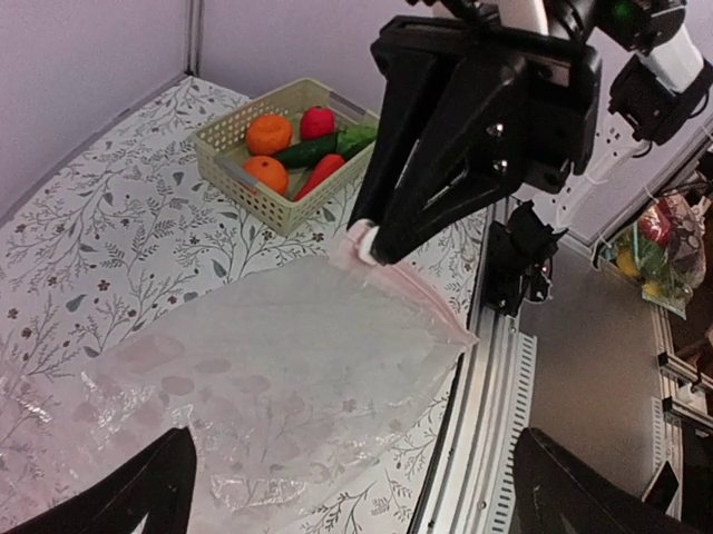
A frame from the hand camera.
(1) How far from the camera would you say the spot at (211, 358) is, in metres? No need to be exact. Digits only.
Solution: 0.42
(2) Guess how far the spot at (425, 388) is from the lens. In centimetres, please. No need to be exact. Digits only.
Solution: 47
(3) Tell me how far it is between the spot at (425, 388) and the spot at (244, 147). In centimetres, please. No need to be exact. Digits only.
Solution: 49
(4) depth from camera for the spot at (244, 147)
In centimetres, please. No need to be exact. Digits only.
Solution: 63
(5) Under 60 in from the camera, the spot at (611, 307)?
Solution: Yes
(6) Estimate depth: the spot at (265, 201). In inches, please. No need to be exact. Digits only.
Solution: 20
